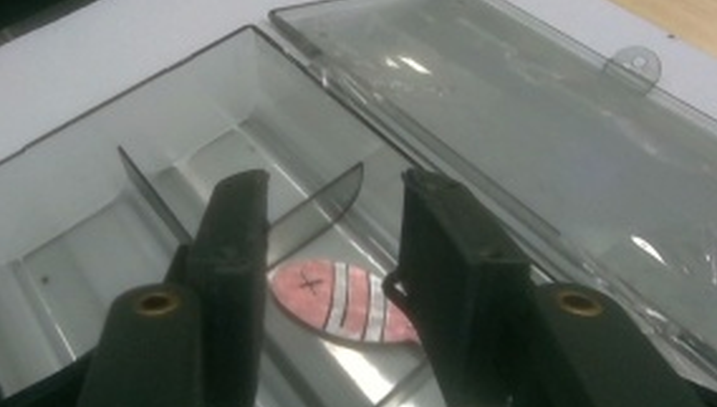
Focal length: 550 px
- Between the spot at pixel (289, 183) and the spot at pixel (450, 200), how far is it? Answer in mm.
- Taking depth into account, the spot at pixel (450, 200) and the spot at pixel (289, 183) are 126 mm apart.
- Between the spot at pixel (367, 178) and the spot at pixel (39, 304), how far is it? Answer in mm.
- Taking depth into account, the spot at pixel (39, 304) and the spot at pixel (367, 178) are 121 mm apart.
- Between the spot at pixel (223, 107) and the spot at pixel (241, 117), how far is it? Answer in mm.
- Taking depth into account, the spot at pixel (241, 117) and the spot at pixel (223, 107) are 12 mm apart.
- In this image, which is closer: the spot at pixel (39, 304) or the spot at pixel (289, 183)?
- In the comparison between the spot at pixel (39, 304) and the spot at pixel (289, 183), the closer to the camera is the spot at pixel (39, 304).
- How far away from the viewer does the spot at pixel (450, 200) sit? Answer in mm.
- The distance from the camera to the spot at pixel (450, 200) comes out to 90 mm.
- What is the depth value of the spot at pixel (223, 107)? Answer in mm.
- The spot at pixel (223, 107) has a depth from the camera of 208 mm.
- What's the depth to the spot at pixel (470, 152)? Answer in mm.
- The picture puts the spot at pixel (470, 152) at a depth of 215 mm.
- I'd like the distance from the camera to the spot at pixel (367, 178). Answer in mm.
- The distance from the camera to the spot at pixel (367, 178) comes out to 192 mm.
